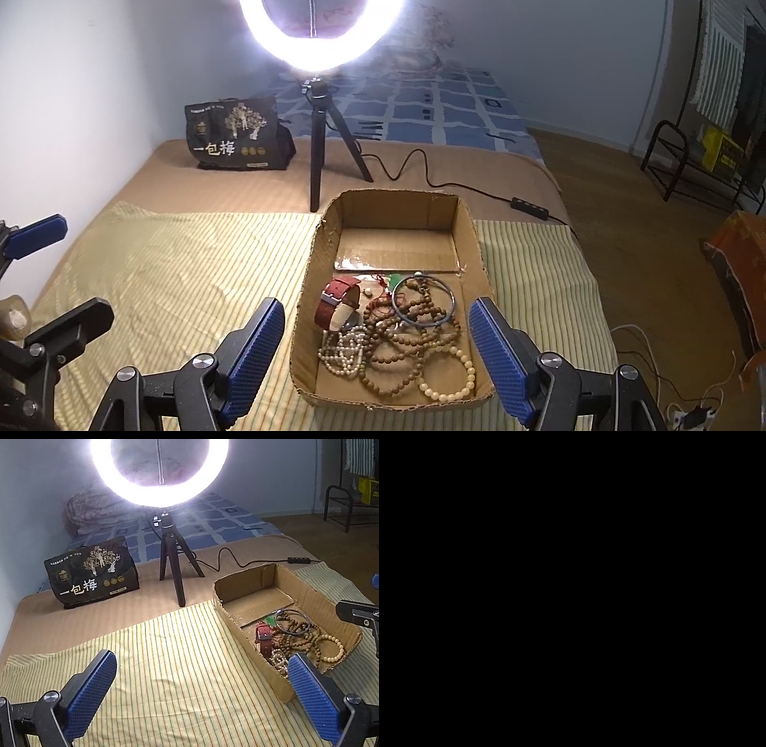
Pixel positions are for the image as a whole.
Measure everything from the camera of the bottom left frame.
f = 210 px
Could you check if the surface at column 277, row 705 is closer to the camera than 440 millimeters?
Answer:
yes
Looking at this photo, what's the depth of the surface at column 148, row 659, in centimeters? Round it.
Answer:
36 centimeters
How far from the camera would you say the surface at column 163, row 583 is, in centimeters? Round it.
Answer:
56 centimeters
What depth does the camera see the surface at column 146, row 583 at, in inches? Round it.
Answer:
22 inches
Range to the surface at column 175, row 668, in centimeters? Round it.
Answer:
34 centimeters
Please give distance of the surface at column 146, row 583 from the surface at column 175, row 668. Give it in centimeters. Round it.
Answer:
29 centimeters
